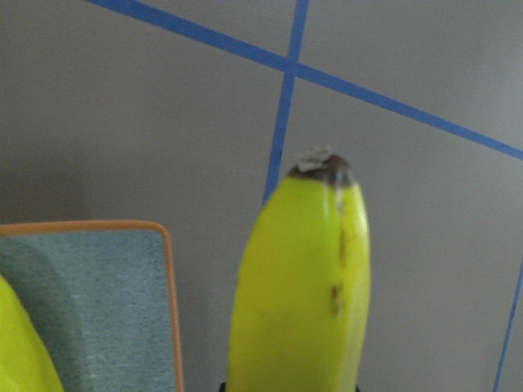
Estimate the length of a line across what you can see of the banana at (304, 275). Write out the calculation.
True size ≈ 3.6 cm
Opposite edges: (239, 268), (369, 283)
Size in pixels = √((369 - 239)² + (283 - 268)²) = 131 px
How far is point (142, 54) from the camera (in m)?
0.226
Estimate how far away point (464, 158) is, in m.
0.396
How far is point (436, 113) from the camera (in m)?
0.364
